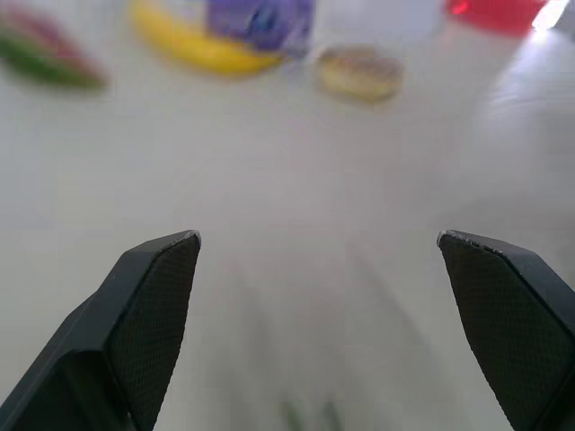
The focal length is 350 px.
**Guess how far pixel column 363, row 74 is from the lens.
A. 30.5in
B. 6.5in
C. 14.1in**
C. 14.1in

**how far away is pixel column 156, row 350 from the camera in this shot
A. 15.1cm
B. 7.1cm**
B. 7.1cm

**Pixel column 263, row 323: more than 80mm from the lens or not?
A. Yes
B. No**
A. Yes

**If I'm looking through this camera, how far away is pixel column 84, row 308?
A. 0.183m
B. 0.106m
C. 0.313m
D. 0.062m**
D. 0.062m

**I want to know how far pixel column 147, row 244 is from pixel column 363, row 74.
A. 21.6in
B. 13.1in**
B. 13.1in

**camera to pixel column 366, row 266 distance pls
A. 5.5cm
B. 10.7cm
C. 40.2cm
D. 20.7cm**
D. 20.7cm

